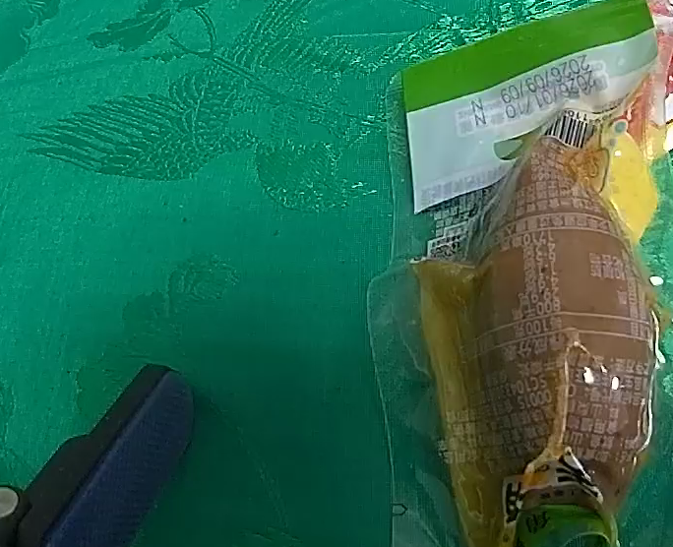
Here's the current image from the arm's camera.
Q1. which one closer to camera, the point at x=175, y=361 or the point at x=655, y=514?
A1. the point at x=655, y=514

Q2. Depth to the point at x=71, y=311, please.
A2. 0.136 meters

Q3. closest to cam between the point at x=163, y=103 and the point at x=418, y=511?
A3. the point at x=418, y=511

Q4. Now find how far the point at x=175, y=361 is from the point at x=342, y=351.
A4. 0.036 meters

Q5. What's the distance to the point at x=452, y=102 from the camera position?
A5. 0.129 meters

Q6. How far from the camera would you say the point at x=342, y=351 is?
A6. 0.122 meters

